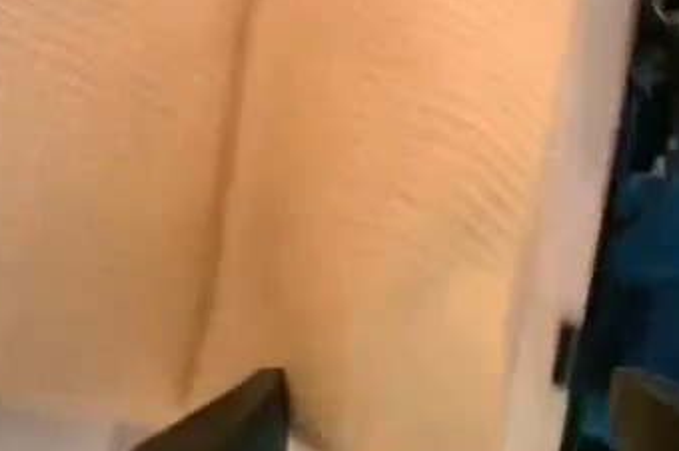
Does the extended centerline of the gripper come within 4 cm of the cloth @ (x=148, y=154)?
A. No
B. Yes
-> A
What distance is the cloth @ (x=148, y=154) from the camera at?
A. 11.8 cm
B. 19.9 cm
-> A
